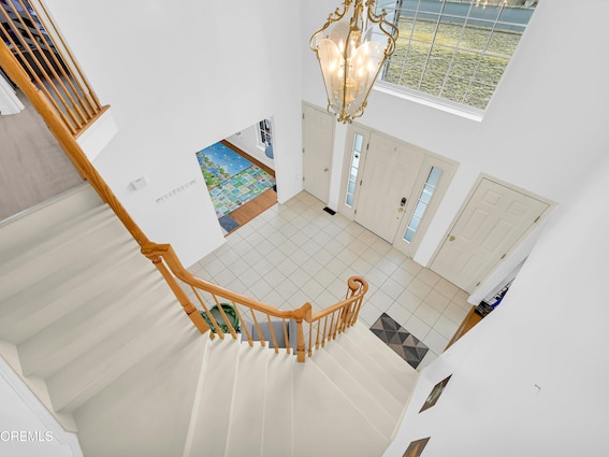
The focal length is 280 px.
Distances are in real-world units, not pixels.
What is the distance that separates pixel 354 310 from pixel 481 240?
2.11 m

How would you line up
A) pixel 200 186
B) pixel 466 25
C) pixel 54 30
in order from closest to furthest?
1. pixel 54 30
2. pixel 466 25
3. pixel 200 186

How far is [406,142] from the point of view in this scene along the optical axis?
4029 millimetres

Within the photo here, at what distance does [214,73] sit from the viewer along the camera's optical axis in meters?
3.64

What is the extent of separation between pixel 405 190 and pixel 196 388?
389 centimetres

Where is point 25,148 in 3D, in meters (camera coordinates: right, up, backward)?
(-2.95, 0.84, -2.77)

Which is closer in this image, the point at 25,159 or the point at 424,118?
the point at 25,159

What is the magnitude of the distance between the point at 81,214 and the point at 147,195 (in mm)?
1388

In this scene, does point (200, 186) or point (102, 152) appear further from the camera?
point (200, 186)

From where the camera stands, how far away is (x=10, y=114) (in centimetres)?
320

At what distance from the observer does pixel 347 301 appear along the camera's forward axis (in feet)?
9.33

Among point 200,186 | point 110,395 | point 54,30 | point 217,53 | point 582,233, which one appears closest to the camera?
point 582,233

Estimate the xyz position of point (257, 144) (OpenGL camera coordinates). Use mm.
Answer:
(-1248, 2194, -7180)

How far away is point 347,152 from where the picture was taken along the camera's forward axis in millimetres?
4938

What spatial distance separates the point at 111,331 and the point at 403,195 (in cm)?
420

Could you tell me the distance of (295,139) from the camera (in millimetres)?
5439

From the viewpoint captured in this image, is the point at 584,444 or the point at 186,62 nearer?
the point at 584,444

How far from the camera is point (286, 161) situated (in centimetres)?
559

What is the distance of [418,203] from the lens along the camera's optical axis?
4.47 meters

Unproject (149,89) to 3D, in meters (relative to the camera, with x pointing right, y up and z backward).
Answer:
(-1.81, 1.62, -3.14)

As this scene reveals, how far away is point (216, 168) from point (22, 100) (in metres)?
4.05

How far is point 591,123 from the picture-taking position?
2.54m

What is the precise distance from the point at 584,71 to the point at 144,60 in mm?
4169
